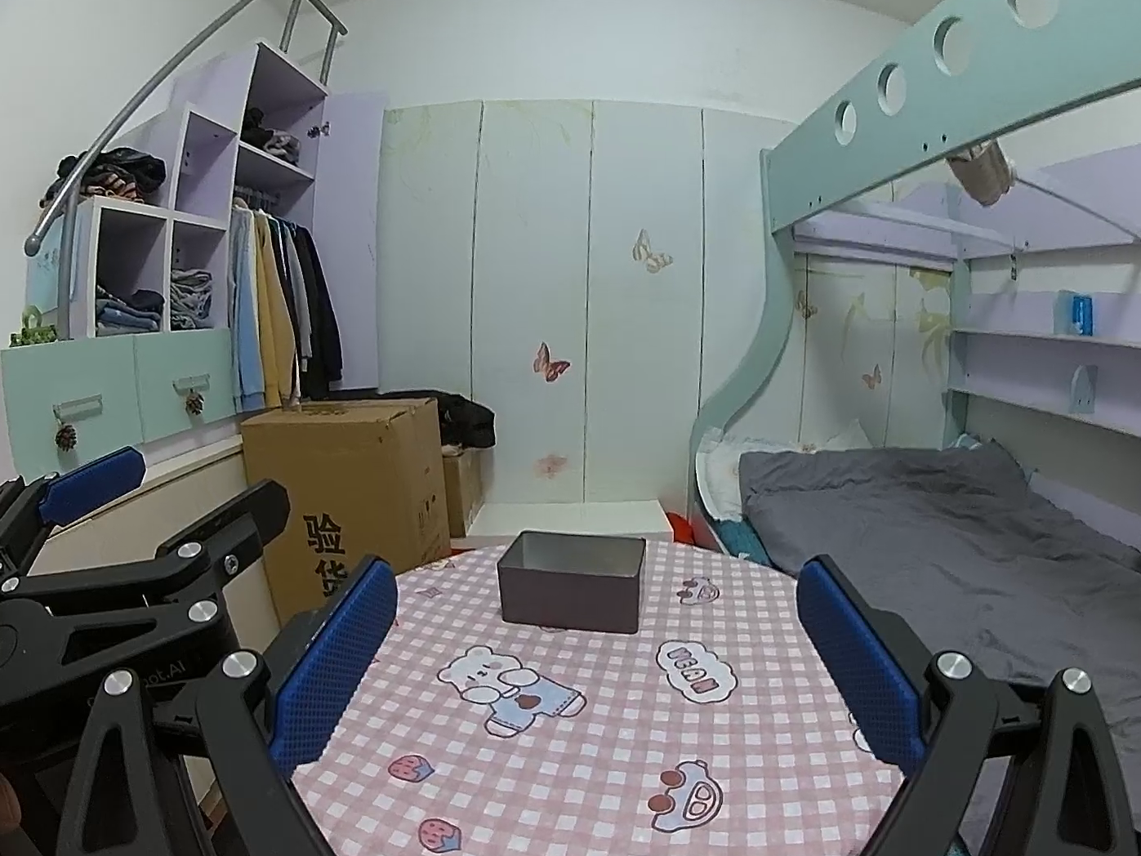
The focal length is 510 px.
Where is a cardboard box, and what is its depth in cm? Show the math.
Location: (463, 478)
Opposite edges: (461, 448), (465, 535)
Span in the image = sqrt((465 - 461)^2 + (535 - 448)^2) = 87 px
Actual span: about 26.0 cm
Distance from the camera = focal length * actual span / span in the image = 510 * 26.0 / 87 = 152.4 cm
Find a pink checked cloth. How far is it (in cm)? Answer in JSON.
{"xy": [508, 784], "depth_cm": 27.2}
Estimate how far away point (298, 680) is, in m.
0.07
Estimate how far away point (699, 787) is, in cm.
26.6
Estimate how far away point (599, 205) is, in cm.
161.6
